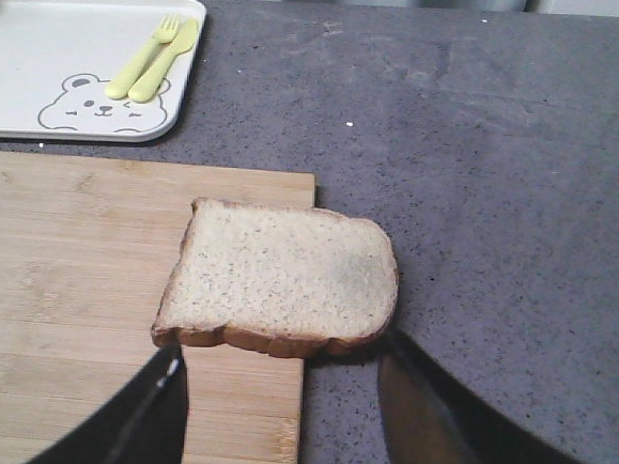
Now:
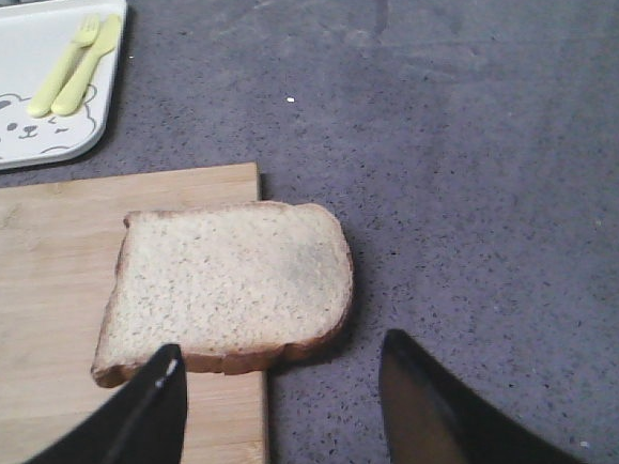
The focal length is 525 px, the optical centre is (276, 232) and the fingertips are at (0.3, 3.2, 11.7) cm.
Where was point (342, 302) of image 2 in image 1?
[386, 311]
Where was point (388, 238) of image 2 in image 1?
[428, 265]
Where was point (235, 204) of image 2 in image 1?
[295, 207]
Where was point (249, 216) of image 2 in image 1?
[307, 220]
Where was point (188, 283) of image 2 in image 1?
[246, 269]
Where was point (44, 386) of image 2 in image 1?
[103, 335]
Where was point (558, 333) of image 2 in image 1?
[577, 377]
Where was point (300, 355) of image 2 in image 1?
[340, 351]
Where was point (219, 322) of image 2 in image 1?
[272, 307]
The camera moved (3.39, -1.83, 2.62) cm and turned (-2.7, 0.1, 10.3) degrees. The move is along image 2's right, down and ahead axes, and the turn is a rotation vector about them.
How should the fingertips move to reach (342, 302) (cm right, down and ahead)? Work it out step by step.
In image 1: (386, 311)
Lens distortion: small
With the camera's turn undone = (386, 311) rotated by (2.7, -0.1, -10.3) degrees = (395, 265)
Disparity in x = 395 - 342 = 53 px
Pixels from centre = 395 - 276 = 119 px
Depth = (focal length * move right - pixels from centre * move ahead) / disparity = (525 * 3.39 - 119 * 2.62) / 53 = (1779.75 - 311.78) / 53 = 1467.97 / 53 = 27.7 cm
Right of the camera = (x - centre x) * depth / focal length = (342 - 276) * 27.7 / 525 = 3.5 cm
Down from the camera = (y - centre y) * depth / focal length = (302 - 232) * 27.7 / 525 = 3.7 cm
From the fingertips = (right, down, depth) - fingertips = (3.5, 3.7, 27.7) - (0.3, 3.2, 11.7) = (3.2, 0.5, 16.0) cm
Between the fingers? no
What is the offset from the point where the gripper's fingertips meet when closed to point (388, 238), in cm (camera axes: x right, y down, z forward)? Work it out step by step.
In image 1: (428, 265)
Lens distortion: small
With the camera's turn undone = (428, 265) rotated by (2.7, -0.1, -10.3) degrees = (428, 213)
Disparity in x = 428 - 388 = 40 px
Pixels from centre = 428 - 276 = 152 px
Depth = (focal length * move right - pixels from centre * move ahead) / disparity = (525 * 3.39 - 152 * 2.62) / 40 = (1779.75 - 398.24) / 40 = 1381.51 / 40 = 34.5 cm
Right of the camera = (x - centre x) * depth / focal length = (388 - 276) * 34.5 / 525 = 7.4 cm
Down from the camera = (y - centre y) * depth / focal length = (238 - 232) * 34.5 / 525 = 0.4 cm
From the fingertips = (right, down, depth) - fingertips = (7.4, 0.4, 34.5) - (0.3, 3.2, 11.7) = (7.1, -2.8, 22.8) cm
Between the fingers? no
